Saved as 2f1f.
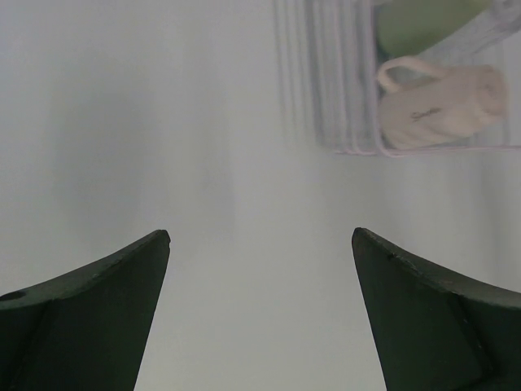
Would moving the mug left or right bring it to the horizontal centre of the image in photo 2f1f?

left

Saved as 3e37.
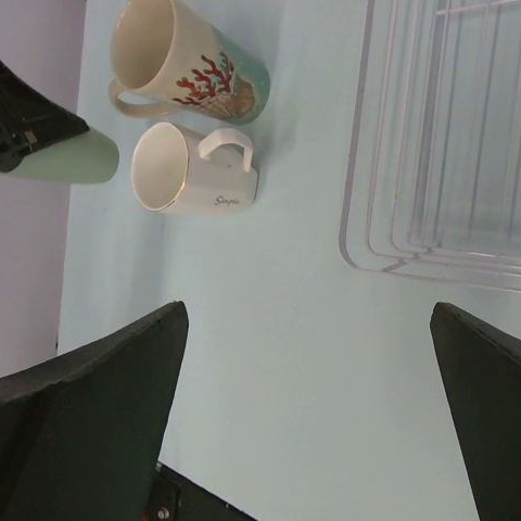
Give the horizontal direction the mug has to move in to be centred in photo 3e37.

right

